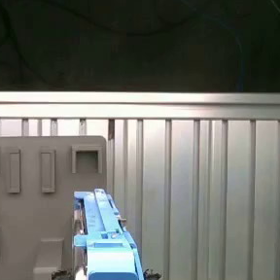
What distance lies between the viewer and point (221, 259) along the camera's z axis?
56.2 centimetres

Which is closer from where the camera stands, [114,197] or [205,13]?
[114,197]

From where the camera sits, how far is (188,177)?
553 mm

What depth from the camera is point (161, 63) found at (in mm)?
1384

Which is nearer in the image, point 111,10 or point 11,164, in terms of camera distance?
point 11,164

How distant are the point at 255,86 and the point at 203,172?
0.974 meters

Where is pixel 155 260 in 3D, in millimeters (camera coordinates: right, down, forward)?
(20, 169, 546)

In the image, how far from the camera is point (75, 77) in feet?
4.367

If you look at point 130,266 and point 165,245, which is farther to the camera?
point 165,245

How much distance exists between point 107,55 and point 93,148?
90.7 cm

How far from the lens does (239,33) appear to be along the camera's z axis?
1.430 m

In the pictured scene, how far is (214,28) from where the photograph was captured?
1.413m

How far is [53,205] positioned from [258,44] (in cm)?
115.6

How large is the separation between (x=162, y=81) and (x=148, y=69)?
66 mm

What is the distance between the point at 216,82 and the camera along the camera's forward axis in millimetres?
1421

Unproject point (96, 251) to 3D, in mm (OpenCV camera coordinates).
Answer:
(-16, 42, 145)

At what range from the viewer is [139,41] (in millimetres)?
1367
